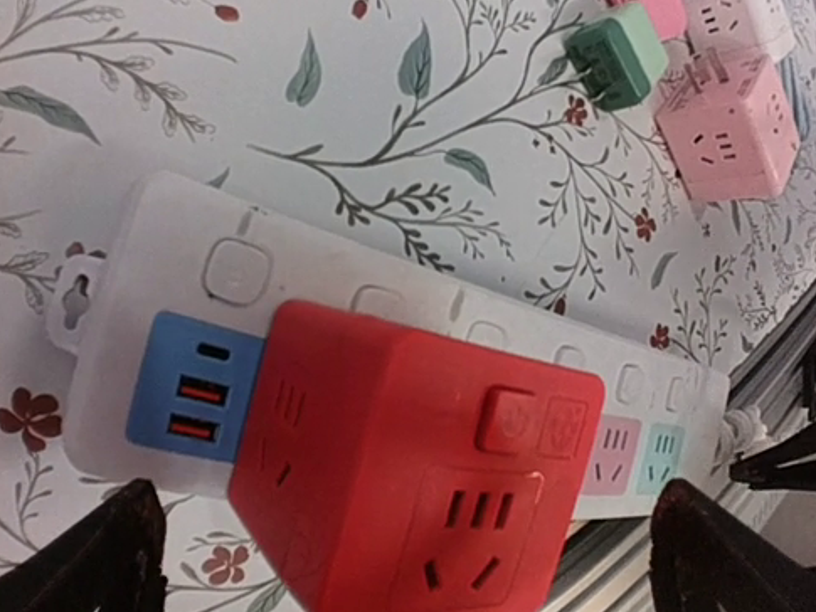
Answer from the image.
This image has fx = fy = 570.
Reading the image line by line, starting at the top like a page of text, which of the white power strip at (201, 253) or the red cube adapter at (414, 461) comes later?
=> the red cube adapter
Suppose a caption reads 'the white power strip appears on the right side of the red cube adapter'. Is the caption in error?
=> yes
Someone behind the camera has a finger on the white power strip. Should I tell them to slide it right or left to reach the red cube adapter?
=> right
